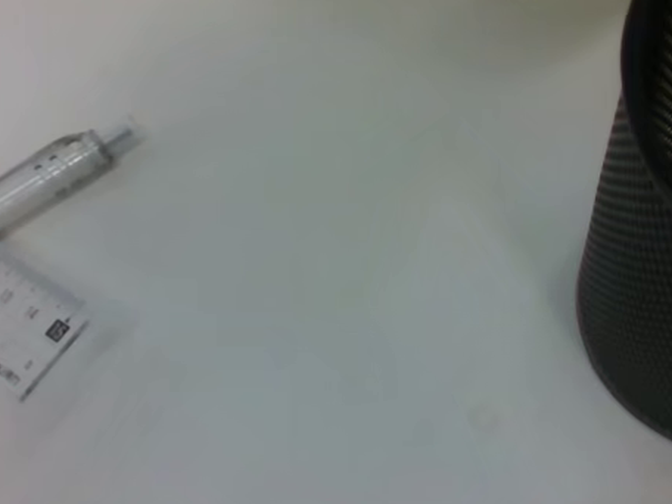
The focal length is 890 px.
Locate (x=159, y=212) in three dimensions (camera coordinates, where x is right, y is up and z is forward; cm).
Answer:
(-5.0, 1.1, 25.6)

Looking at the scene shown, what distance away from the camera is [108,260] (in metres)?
0.252

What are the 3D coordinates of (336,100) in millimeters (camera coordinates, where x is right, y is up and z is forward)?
(0, 44, 261)

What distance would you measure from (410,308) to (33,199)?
0.371ft

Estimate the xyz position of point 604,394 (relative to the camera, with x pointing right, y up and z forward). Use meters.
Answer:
(0.066, -0.035, 0.215)

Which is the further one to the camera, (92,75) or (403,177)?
(92,75)

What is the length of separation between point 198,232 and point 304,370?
5.2 centimetres

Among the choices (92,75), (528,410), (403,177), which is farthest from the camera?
(92,75)

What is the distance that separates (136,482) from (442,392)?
0.080m

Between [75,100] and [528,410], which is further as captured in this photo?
[75,100]

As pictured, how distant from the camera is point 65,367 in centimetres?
24.1

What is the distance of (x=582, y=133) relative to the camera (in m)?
0.244

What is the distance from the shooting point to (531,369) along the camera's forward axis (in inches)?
8.67

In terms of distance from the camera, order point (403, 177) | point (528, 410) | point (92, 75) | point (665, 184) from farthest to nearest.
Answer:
point (92, 75) → point (403, 177) → point (528, 410) → point (665, 184)

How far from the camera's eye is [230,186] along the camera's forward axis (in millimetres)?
256

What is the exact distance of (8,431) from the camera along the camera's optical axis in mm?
237

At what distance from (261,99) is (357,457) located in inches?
4.33

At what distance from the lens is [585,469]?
0.685 feet

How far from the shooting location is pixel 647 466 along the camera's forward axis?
8.14 inches

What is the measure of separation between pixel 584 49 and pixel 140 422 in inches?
6.28

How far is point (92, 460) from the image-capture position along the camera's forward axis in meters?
0.230

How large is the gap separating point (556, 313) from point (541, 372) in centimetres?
1.6

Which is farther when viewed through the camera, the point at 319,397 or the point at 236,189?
the point at 236,189
